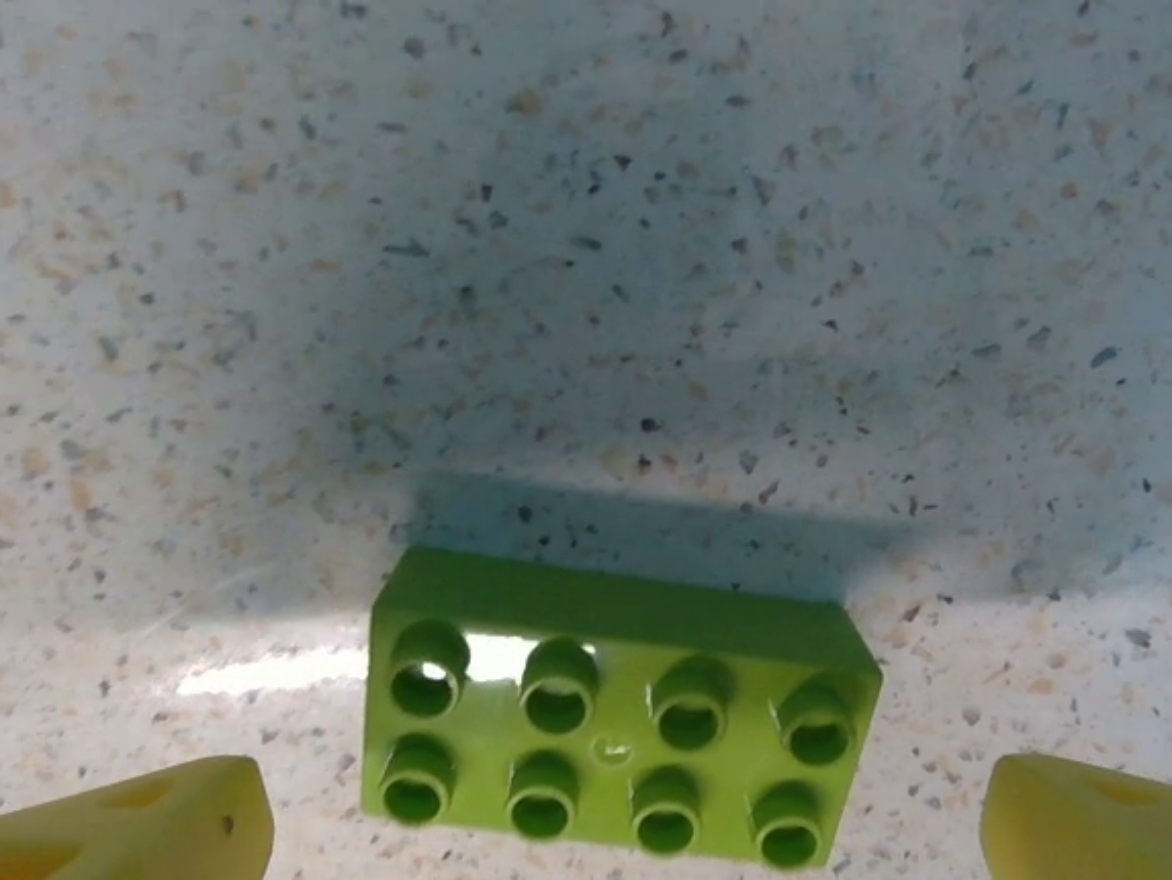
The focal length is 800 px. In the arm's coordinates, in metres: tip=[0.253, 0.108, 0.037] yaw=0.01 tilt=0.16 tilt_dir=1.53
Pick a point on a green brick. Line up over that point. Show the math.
Green brick: pixel (620, 707)
Going straight down, the gripper lands at: (623, 748)
Gap right in the image ≈ 0.000 m
Gap up in the image ≈ 0.007 m
Image right, in the arm's axes = (cos(yaw), sin(yaw)) = (cos(0.01), sin(0.01)) = (1.000, 0.010)
Image up, in the arm's axes = (-sin(yaw), cos(yaw)) = (-0.010, 1.000)
Move = gap right · image right + gap up · image up = 0.000 · (1.000, 0.010) + 0.007 · (-0.010, 1.000) = (0.000, 0.007) m
New position = tip + move = (0.253, 0.108) + (0.000, 0.007) = (0.253, 0.115) m
Distance to move = √(0.000² + 0.007²) = 0.007 m
Lined up before the move (within 0.02 m)? 0.007 < 0.02, so yes
